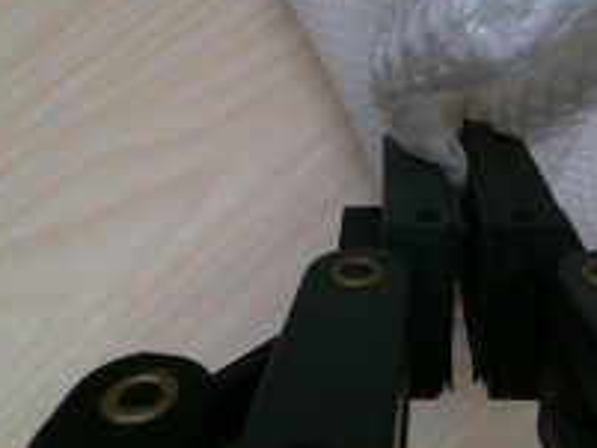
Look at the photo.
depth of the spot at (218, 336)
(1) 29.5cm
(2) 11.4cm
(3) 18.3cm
3
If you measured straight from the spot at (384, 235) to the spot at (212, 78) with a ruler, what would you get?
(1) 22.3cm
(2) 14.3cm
2
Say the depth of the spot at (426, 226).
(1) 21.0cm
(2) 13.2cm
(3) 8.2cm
3
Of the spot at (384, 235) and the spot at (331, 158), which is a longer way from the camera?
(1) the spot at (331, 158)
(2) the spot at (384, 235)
1
